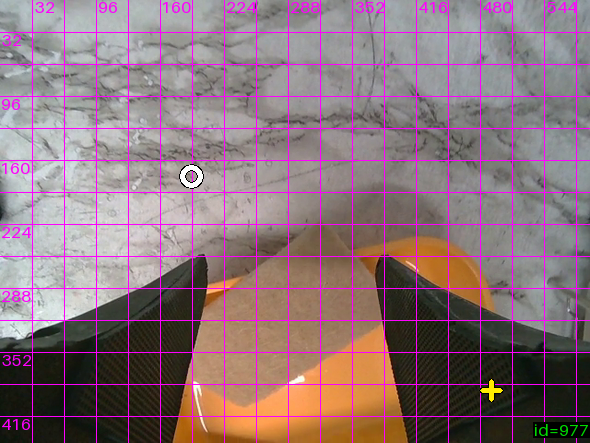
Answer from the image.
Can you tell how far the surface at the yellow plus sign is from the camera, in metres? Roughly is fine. 0.06 m
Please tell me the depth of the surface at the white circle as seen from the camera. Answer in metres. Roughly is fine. 0.30 m
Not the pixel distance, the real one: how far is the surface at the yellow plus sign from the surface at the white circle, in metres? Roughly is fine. 0.27 m
